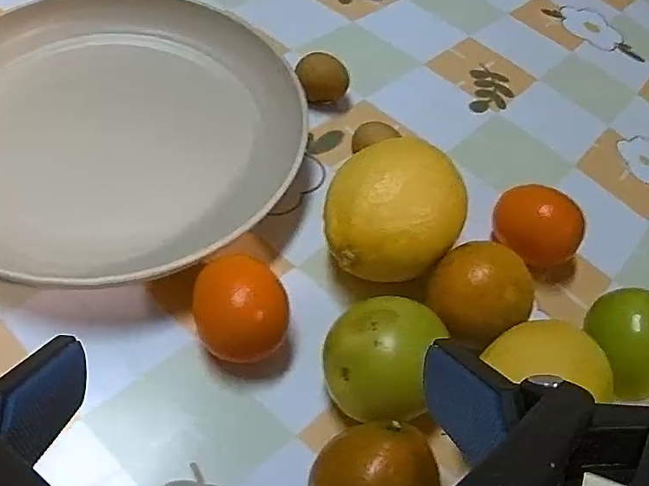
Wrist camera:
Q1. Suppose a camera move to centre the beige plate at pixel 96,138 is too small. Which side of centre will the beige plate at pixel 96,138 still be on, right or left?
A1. left

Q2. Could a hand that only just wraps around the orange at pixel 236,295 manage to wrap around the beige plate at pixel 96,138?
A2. no

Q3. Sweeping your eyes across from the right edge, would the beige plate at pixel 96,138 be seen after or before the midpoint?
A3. after

